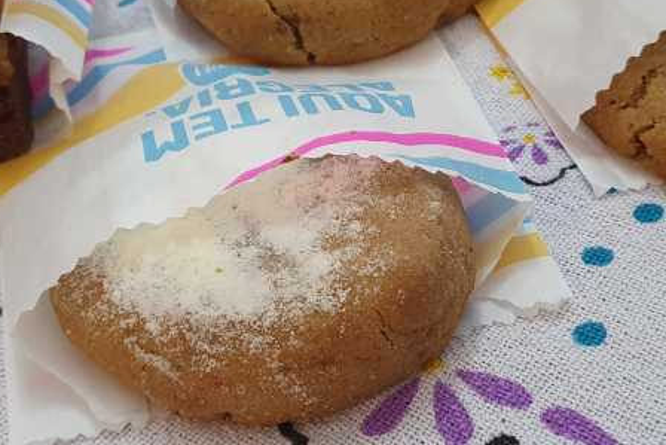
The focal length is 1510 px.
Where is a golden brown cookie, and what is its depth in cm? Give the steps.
Pixel: (280, 293)
Edge pixels: (69, 338), (470, 249)
Span in pixels = sqrt((470 - 69)**2 + (338 - 249)**2) = 411 px
Actual span ~ 8.0 cm
Distance from the camera = focal length * actual span / span in pixels = 1510 * 8.0 / 411 = 29.4 cm
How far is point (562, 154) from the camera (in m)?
0.347
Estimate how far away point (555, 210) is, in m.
0.332
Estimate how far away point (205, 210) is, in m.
0.310
